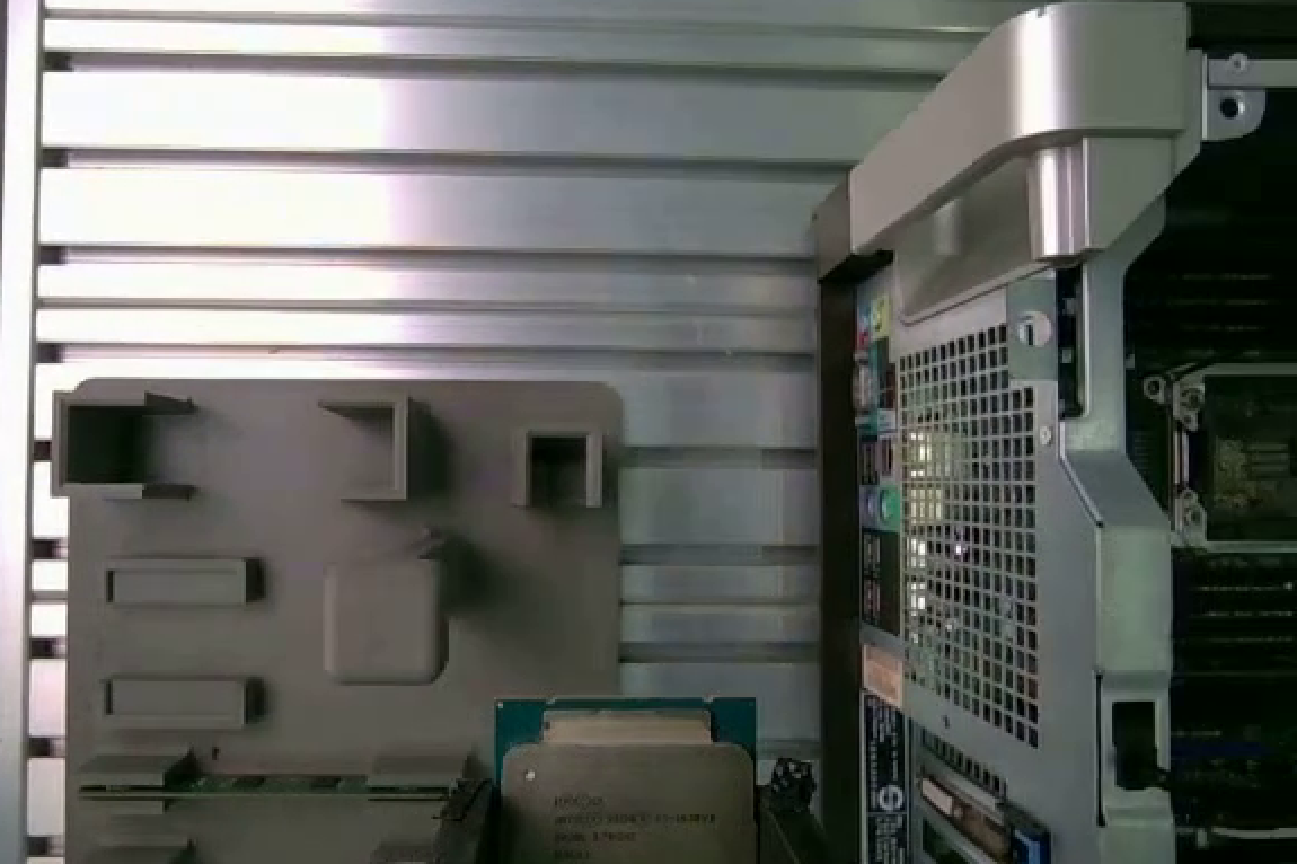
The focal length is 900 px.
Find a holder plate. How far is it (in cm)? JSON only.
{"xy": [339, 589], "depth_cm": 21.7}
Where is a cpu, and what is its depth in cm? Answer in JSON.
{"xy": [630, 856], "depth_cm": 14.9}
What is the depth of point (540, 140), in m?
0.366
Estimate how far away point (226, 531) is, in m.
0.354
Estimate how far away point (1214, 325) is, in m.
0.352
